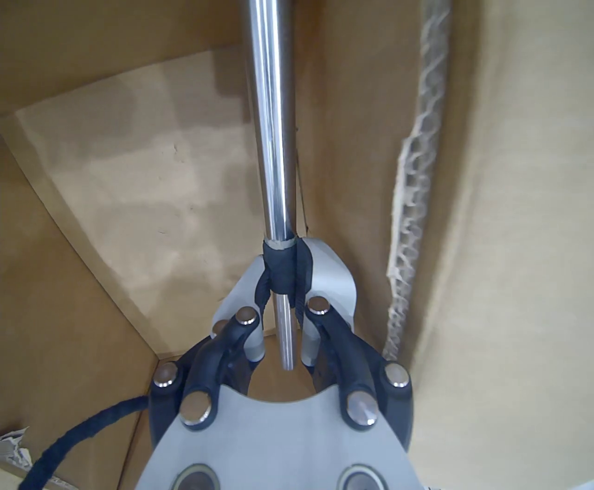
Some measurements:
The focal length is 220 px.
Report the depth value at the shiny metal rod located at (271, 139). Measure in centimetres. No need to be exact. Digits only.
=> 8
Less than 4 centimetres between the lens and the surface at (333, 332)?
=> Nope
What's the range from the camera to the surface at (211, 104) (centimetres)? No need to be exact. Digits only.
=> 16
